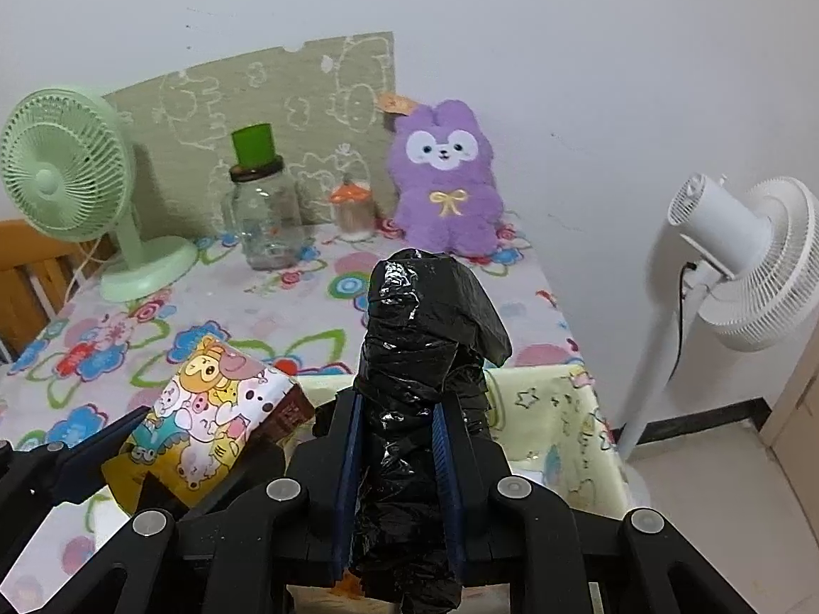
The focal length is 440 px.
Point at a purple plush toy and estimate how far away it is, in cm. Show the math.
Pixel: (440, 155)
Edge pixels: (396, 185), (492, 175)
Size in pixels = √((492 − 396)² + (185 − 175)²) = 97 px
Actual size ≈ 12.3 cm
Distance from the camera = focal length × actual size ÷ size in pixels = 440 × 12.3 ÷ 97 = 55.8 cm
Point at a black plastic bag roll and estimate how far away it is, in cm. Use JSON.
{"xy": [436, 328], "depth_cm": 10.9}
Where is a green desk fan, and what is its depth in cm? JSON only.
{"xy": [66, 159], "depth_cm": 38.6}
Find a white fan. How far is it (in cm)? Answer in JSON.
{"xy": [767, 248], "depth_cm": 45.4}
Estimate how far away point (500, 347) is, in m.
0.127
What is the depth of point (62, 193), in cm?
40.8
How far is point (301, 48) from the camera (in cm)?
53.6
